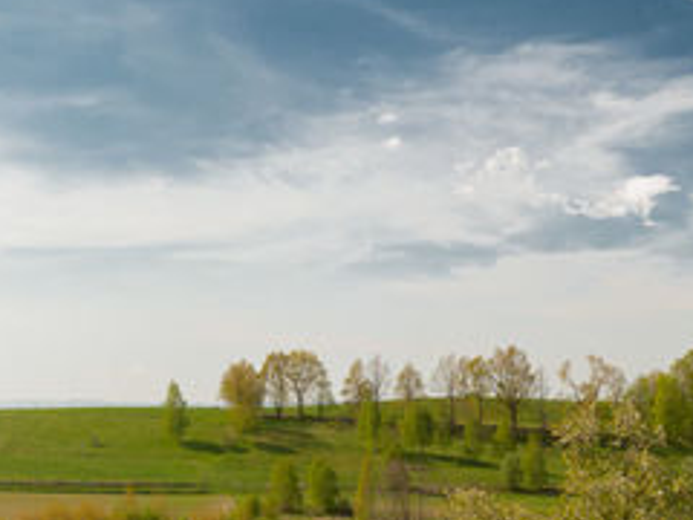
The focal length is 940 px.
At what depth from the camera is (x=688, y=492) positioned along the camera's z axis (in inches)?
1306

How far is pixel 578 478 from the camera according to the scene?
111 ft

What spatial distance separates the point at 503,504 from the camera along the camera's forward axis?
34992 millimetres

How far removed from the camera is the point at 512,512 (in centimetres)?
3463

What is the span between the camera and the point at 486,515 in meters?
34.0
